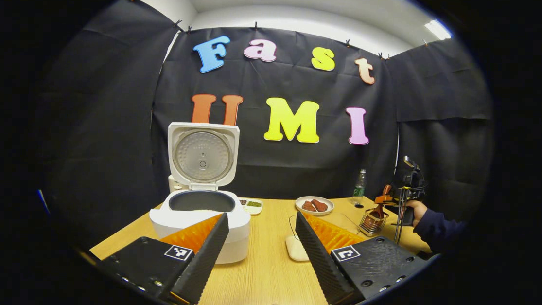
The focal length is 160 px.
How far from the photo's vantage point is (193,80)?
0.805m

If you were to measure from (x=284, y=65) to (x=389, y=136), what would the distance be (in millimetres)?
1004

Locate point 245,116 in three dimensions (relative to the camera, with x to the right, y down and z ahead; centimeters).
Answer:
(-15.2, -24.0, 88.1)

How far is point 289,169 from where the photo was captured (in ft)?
3.007

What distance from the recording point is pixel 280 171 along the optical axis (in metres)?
0.912

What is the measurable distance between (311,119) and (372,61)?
3.173ft

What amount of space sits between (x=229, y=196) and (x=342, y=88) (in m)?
1.053

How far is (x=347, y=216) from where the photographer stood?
1.953ft

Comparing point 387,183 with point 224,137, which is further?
point 387,183

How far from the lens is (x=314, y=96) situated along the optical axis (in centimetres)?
93.7

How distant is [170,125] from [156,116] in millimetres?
561

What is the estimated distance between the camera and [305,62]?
0.904 m

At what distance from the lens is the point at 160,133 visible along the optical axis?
2.509ft

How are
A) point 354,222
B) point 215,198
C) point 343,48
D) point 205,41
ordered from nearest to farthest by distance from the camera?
point 215,198
point 354,222
point 205,41
point 343,48

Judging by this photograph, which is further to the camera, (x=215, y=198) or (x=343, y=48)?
(x=343, y=48)

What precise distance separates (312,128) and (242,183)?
1.874 ft

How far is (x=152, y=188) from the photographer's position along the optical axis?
0.717m

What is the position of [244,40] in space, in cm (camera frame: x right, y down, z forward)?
(-18.7, -91.7, 83.3)

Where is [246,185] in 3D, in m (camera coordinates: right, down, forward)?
(-0.143, 0.222, 0.888)

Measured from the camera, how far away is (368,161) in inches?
37.97

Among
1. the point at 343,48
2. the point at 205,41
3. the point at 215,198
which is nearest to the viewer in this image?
the point at 215,198

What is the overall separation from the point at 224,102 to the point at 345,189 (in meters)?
1.023

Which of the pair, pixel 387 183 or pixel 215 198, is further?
pixel 387 183
